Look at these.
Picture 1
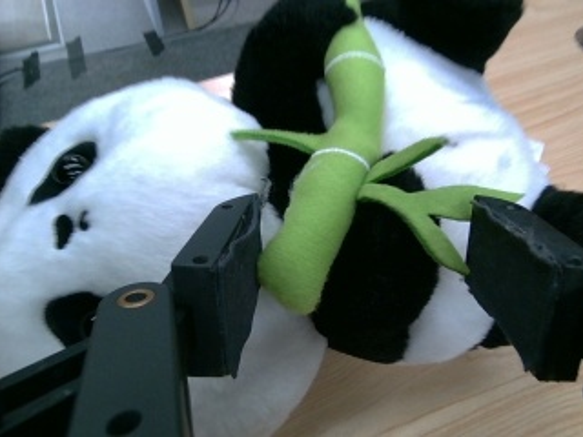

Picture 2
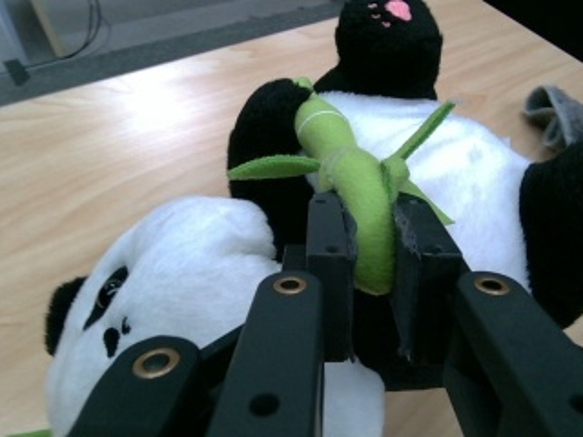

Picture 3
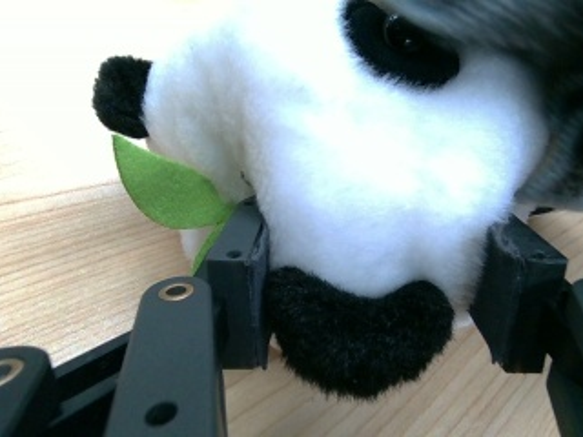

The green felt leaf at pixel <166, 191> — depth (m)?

0.107 m

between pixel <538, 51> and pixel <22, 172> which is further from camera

Pixel <22, 172>

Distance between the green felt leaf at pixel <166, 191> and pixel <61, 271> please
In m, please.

0.060 m

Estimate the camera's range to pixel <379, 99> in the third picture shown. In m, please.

0.072 m

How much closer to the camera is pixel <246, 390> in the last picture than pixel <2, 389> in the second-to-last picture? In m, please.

0.083 m

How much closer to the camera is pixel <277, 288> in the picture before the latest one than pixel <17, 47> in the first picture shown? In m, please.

1.299 m

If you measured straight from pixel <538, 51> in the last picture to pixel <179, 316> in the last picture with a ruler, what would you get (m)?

0.084 m

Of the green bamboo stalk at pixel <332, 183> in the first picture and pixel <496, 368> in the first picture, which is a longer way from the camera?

Pixel <496, 368> in the first picture

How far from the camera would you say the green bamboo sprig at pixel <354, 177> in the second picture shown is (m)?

0.109 m

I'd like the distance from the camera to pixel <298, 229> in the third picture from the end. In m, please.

0.096 m

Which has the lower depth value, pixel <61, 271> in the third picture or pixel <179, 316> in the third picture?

Pixel <179, 316> in the third picture

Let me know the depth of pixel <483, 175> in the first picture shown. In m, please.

0.123 m

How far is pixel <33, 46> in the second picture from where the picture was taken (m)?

1.371 m

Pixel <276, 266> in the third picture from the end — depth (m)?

0.092 m

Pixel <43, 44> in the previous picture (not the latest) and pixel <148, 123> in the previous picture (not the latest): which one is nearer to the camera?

Pixel <148, 123> in the previous picture (not the latest)

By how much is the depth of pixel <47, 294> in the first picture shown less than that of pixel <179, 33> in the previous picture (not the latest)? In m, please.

1.434 m

